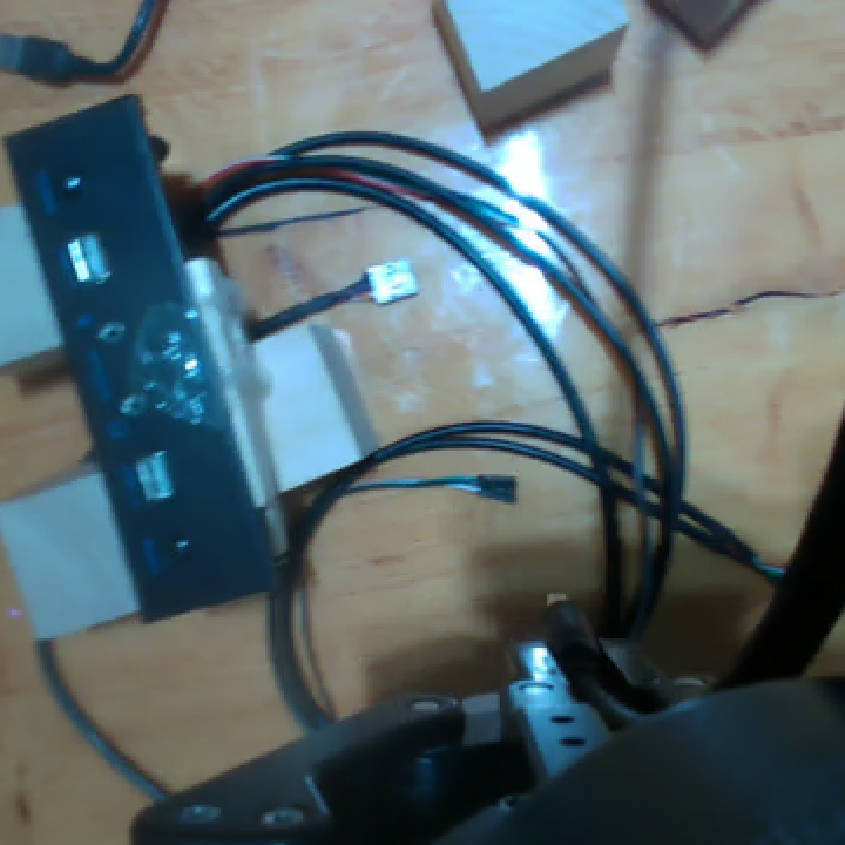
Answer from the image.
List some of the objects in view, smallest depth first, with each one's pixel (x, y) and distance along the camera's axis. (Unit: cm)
1. black USB front panel: [193, 533], 31.0 cm
2. black cable connector: [494, 487], 38.0 cm

